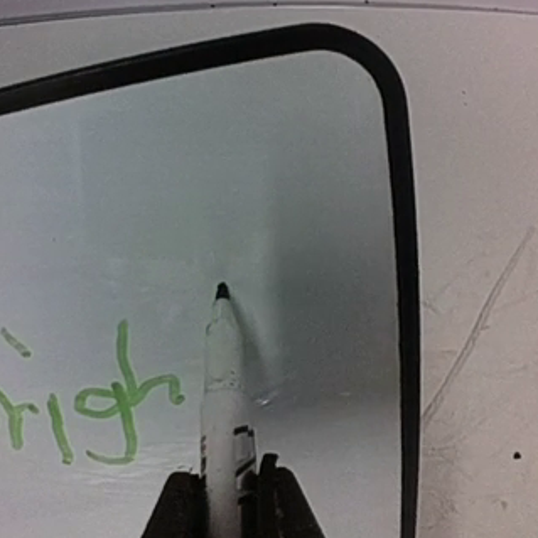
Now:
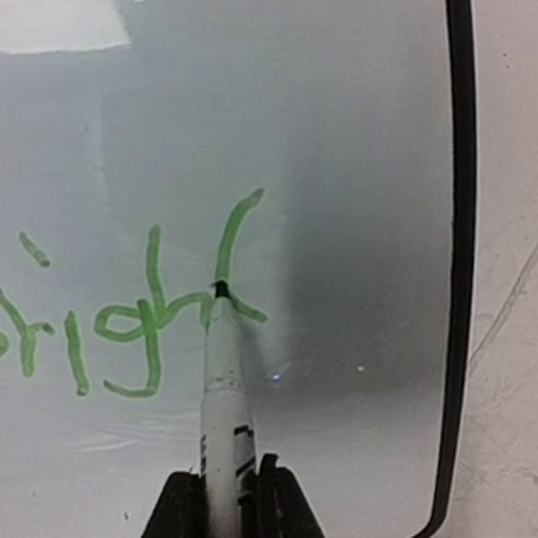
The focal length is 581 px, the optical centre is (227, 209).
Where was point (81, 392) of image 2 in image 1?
[66, 460]
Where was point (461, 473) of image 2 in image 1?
[431, 504]
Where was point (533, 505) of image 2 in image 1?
[502, 530]
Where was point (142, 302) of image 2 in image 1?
[116, 385]
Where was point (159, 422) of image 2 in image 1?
[139, 482]
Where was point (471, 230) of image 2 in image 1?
[412, 302]
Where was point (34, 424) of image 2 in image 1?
[27, 488]
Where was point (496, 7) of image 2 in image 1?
[454, 42]
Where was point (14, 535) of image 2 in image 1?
out of view
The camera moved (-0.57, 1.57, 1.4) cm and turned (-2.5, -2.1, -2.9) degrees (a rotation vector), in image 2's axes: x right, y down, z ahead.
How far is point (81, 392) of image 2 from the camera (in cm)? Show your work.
In image 1: (66, 460)
Lens distortion: too large to triangulate
Depth ~ 14.9 cm
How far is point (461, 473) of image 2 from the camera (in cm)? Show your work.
In image 1: (431, 504)
Lens distortion: too large to triangulate
Depth ~ 21.9 cm
